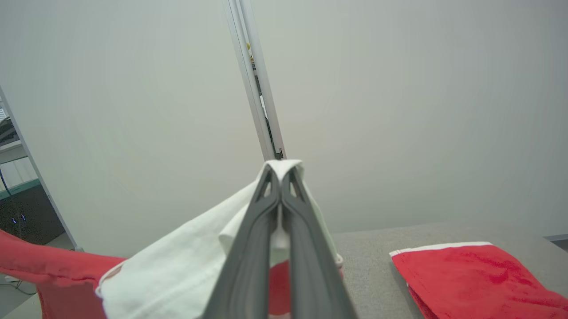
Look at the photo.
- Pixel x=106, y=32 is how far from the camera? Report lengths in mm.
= 678
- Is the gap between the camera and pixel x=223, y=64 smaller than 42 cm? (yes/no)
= No.
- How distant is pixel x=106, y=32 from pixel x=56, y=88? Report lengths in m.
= 0.298
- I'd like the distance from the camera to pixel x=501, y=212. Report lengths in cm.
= 65.7
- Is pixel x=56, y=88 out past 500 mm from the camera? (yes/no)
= Yes.
